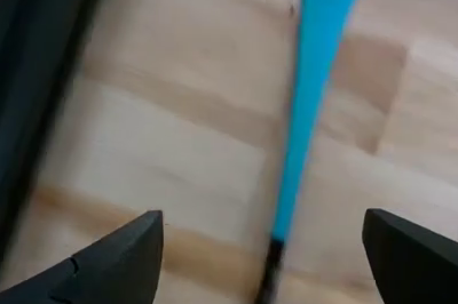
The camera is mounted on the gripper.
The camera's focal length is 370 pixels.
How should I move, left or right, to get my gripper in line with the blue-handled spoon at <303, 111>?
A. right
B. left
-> A.
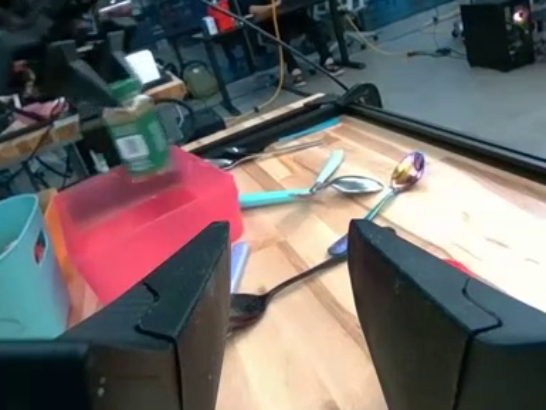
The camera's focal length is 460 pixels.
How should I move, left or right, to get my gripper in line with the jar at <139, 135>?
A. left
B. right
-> A.
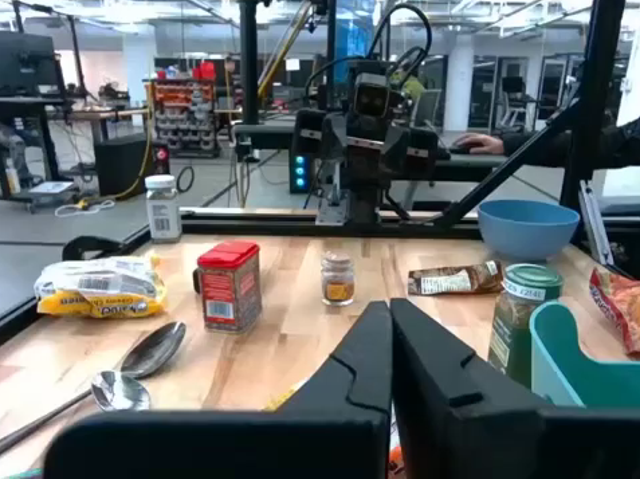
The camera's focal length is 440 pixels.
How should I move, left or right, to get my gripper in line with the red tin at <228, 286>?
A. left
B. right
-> A.
